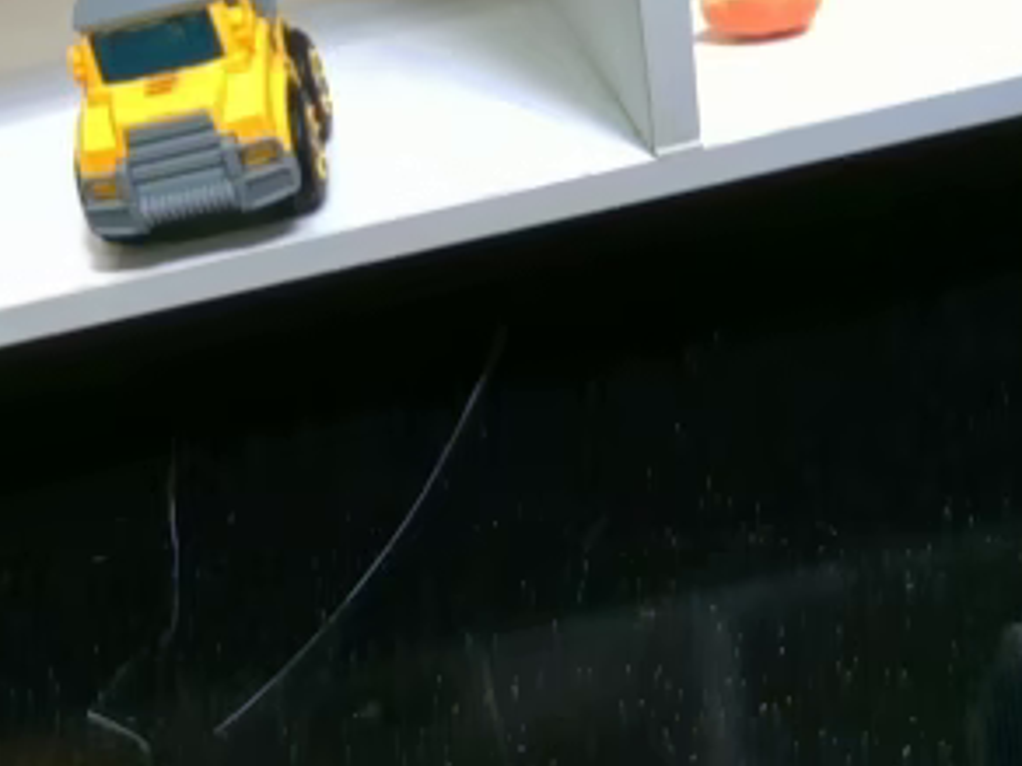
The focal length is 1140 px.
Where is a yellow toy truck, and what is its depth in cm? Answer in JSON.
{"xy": [204, 124], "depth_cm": 28.1}
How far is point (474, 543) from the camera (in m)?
0.325
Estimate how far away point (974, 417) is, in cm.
32.4
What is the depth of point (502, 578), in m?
0.312
